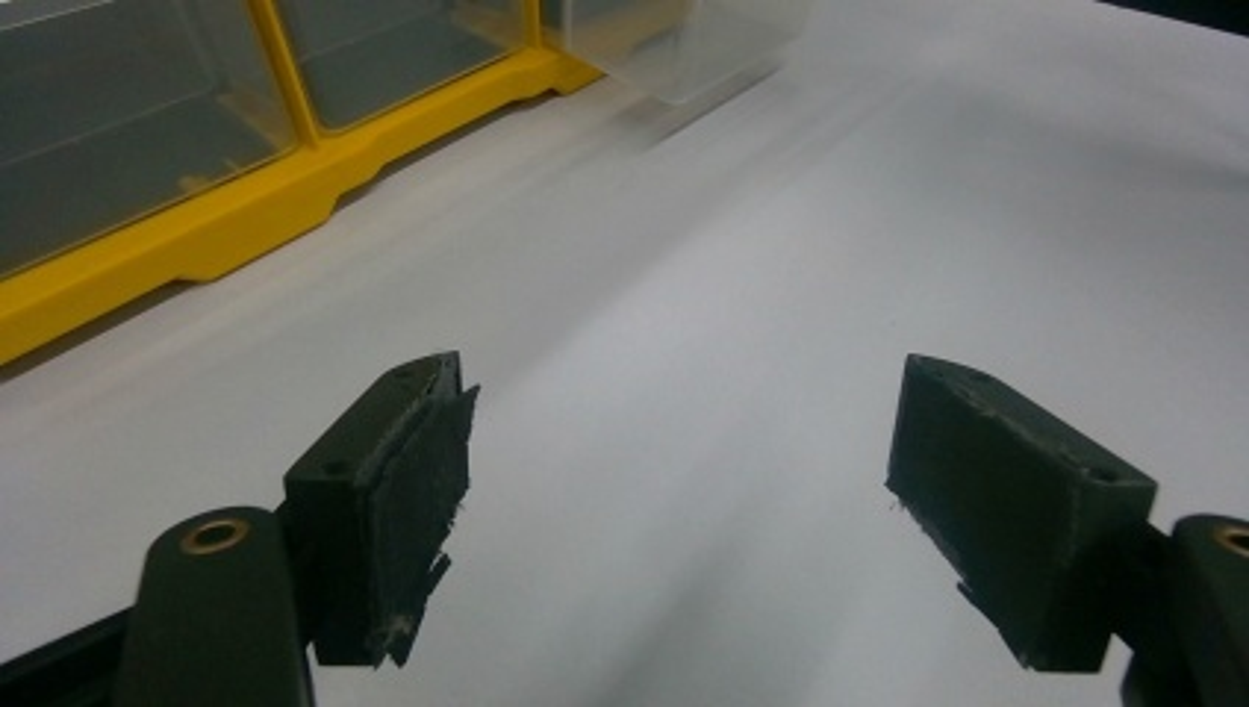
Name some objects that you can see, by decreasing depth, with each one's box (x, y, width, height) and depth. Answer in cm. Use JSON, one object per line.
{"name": "clear plastic drawer", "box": [563, 0, 250, 103], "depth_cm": 27.5}
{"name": "clear plastic drawer", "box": [277, 0, 247, 130], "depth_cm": 25.0}
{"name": "yellow storage cabinet", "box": [0, 0, 598, 362], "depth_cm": 21.3}
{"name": "clear plastic drawer", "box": [0, 0, 292, 277], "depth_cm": 20.3}

